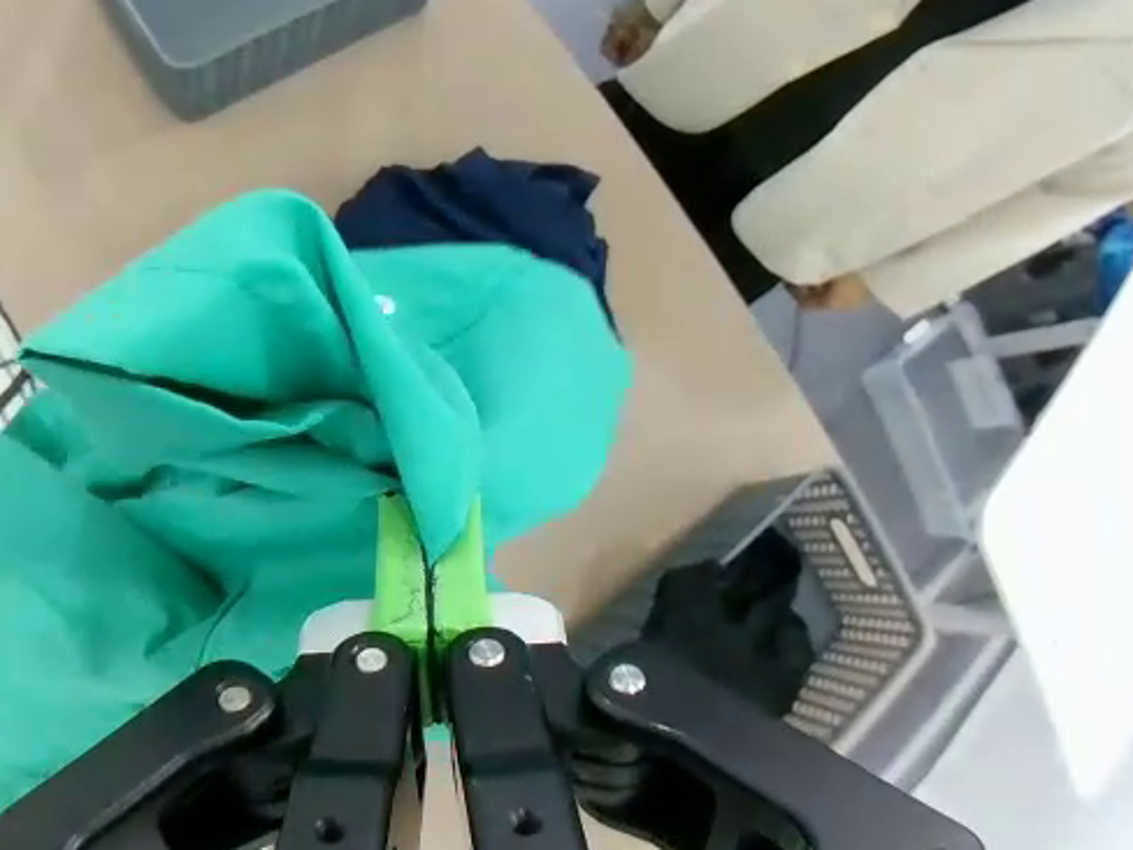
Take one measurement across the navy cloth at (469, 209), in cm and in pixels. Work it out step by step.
Physical size ≈ 20.8 cm
Edges: (368, 182), (608, 246)
Size in pixels = √((608 − 368)² + (246 − 182)²) = 248 px
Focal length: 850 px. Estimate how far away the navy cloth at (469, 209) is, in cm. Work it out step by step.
Depth = focal length × physical size ÷ size in pixels = 850 × 20.8 ÷ 248 = 71.3 cm
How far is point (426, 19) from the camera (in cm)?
79.9
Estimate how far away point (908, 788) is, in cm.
177.3
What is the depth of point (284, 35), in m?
0.653
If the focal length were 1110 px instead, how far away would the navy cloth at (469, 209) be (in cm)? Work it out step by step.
Depth = focal length × physical size ÷ size in pixels = 1110 × 20.8 ÷ 248 = 93.1 cm
